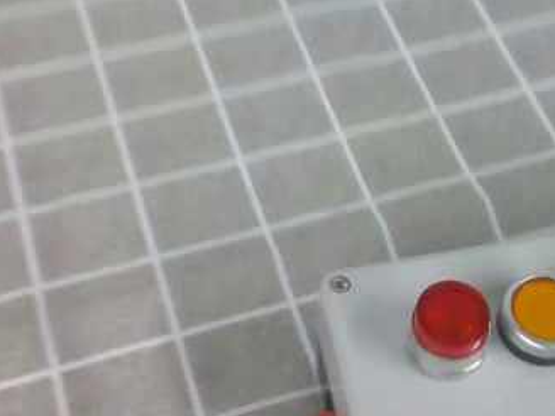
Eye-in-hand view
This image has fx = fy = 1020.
Prompt: How far does the point at (258,283) lie from the point of view of this shot?
Options: 0.423 meters | 0.717 meters
Response: 0.423 meters

Prompt: How far does the point at (198,146) lie from the point of view of this shot?
Options: 0.944 meters | 0.461 meters
Response: 0.461 meters

Prompt: what depth is the point at (295,32) at
Options: 4.161 meters | 1.010 meters | 2.050 meters | 0.497 meters
Response: 0.497 meters

Prompt: What's the front-to-back distance from the point at (501,344) to the point at (310,134), relative to the camera?
Options: 0.057 meters | 0.037 meters | 0.087 meters | 0.133 meters
Response: 0.133 meters

Prompt: Is the point at (2,164) nearer to the point the photo was taken from than the point at (203,396)?
Options: No | Yes
Response: No

